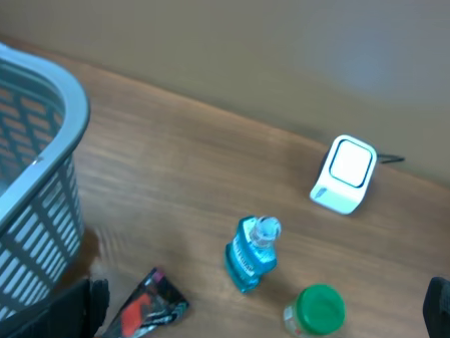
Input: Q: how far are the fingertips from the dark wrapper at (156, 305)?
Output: About 41.4 cm.
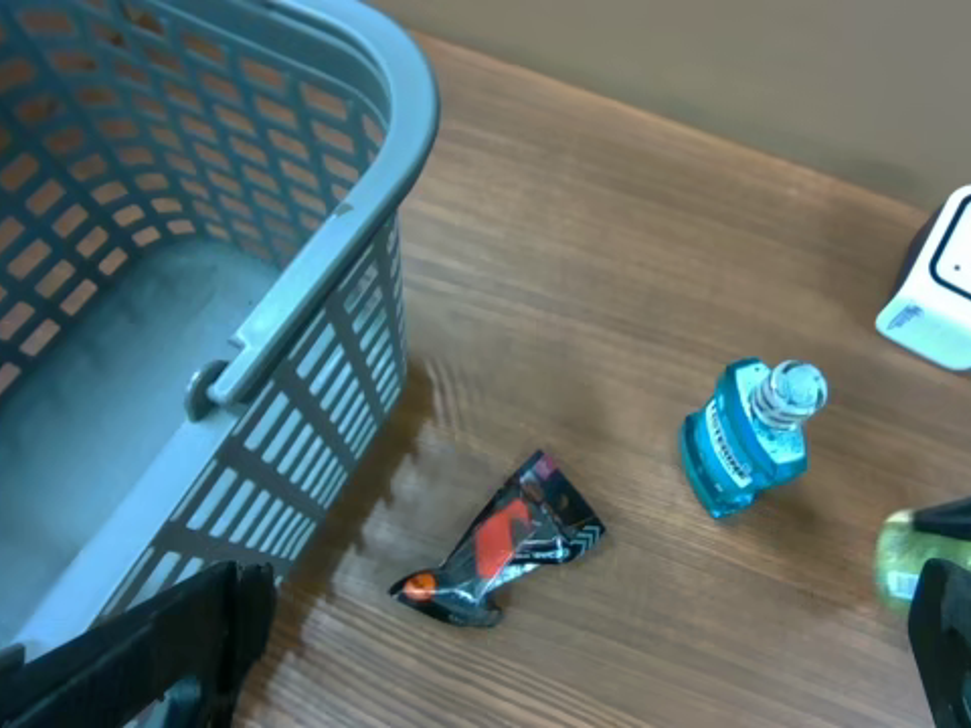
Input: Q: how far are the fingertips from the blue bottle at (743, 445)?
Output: About 30.7 cm.
